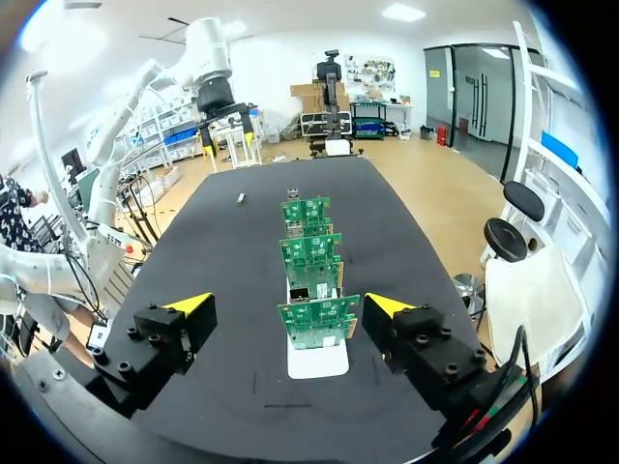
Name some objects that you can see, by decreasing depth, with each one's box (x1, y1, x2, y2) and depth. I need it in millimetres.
- white storage shelf: [123, 94, 196, 172]; 3440 mm
- metal trash bin: [420, 126, 433, 140]; 3304 mm
- cardboard box: [368, 89, 383, 102]; 3240 mm
- red fire extinguisher: [437, 125, 447, 146]; 3009 mm
- cardboard box: [301, 94, 350, 113]; 2985 mm
- cardboard box: [290, 81, 345, 97]; 2872 mm
- green circuit board: [281, 198, 333, 238]; 282 mm
- green circuit board: [280, 234, 343, 302]; 239 mm
- green circuit board: [279, 295, 360, 349]; 171 mm

